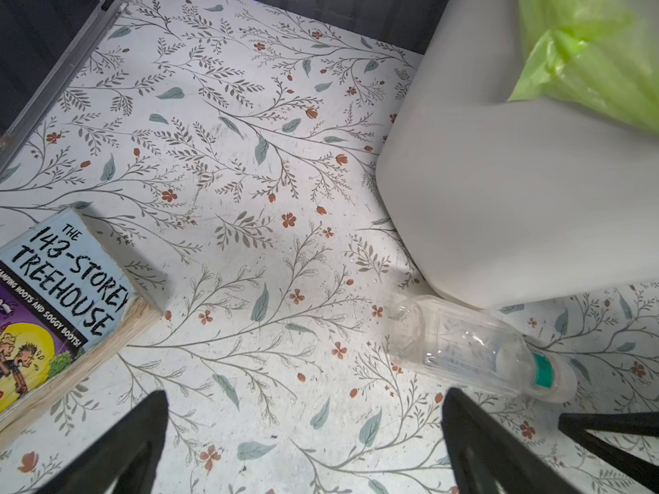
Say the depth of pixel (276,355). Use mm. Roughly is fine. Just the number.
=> 250
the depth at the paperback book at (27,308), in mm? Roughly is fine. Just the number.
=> 193
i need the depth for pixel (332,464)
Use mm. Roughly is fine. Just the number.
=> 232
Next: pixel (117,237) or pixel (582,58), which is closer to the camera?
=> pixel (582,58)
